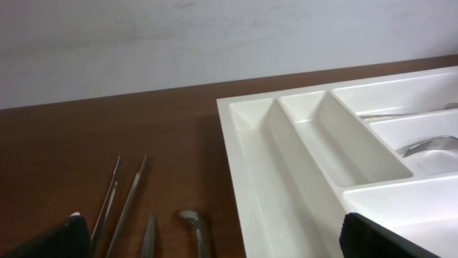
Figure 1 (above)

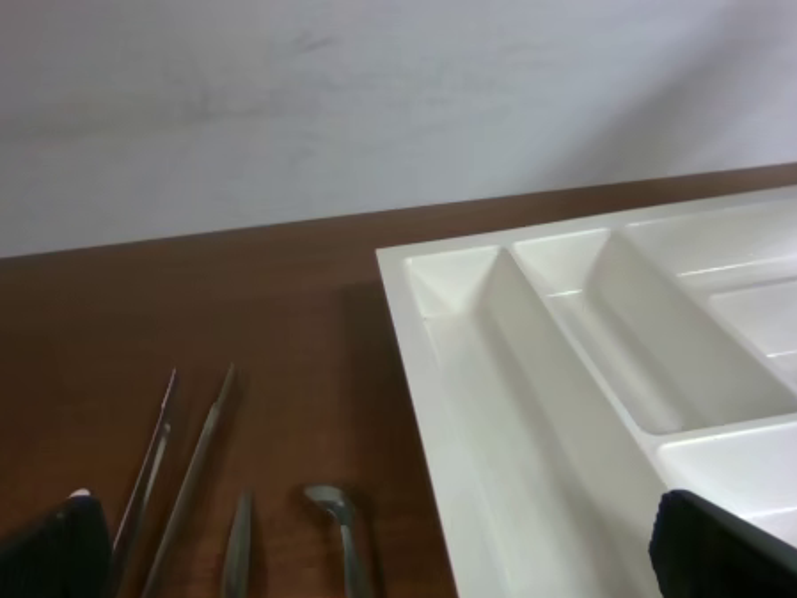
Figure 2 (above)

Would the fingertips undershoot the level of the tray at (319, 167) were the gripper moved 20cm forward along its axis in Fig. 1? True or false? false
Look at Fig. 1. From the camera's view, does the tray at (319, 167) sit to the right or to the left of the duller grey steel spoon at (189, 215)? right
